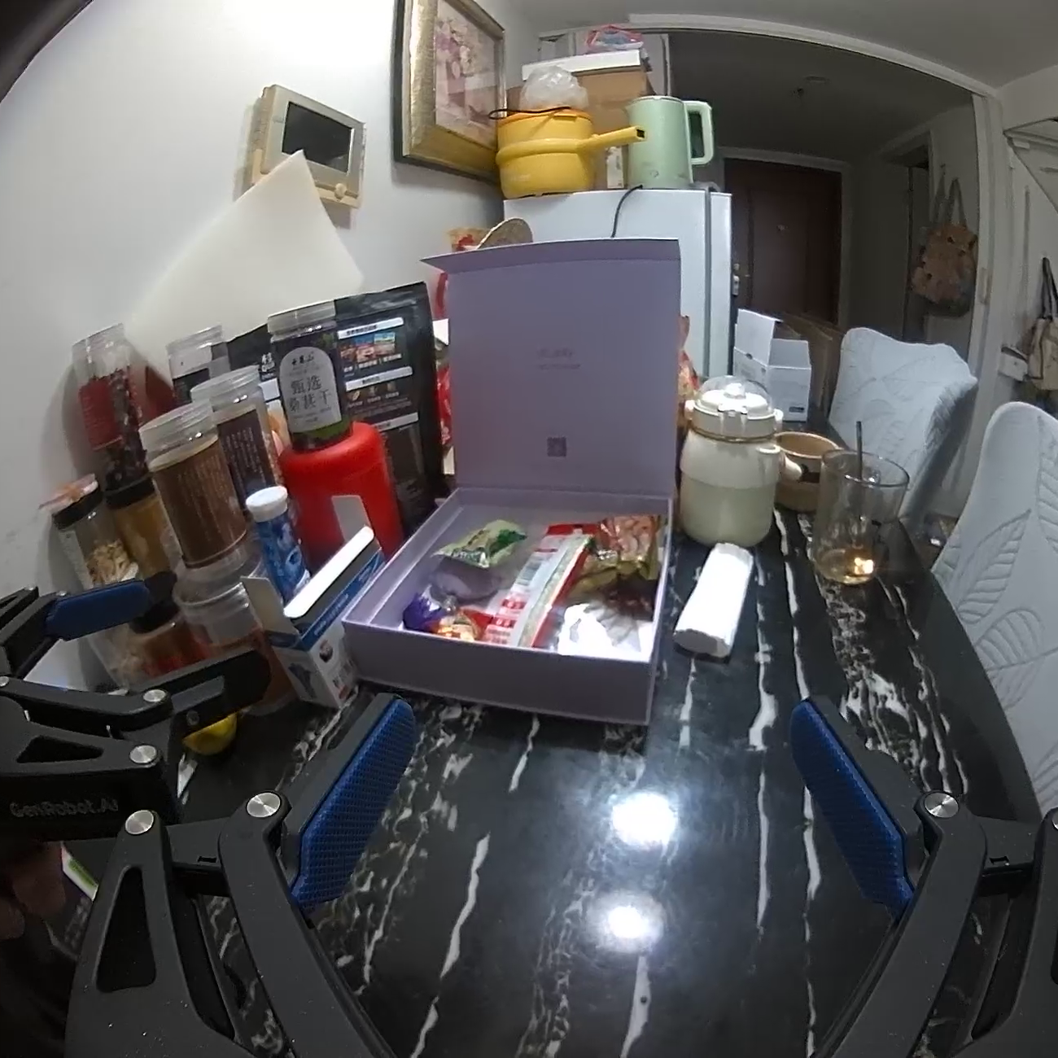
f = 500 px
To crop this photo so the white soft roll is cut out but the green packet at pixel (x=483, y=542) stays in, which side should be trimmed: left or right?
a) right
b) left
Answer:
a
If this photo were flipped vertically, which side would the white soft roll be on, right or left?
a) right
b) left
Answer:
a
Would cropping away the left half of this picture keep the part of the small blue-white carton at pixel (x=329, y=627) in view?
a) yes
b) no
Answer:
b
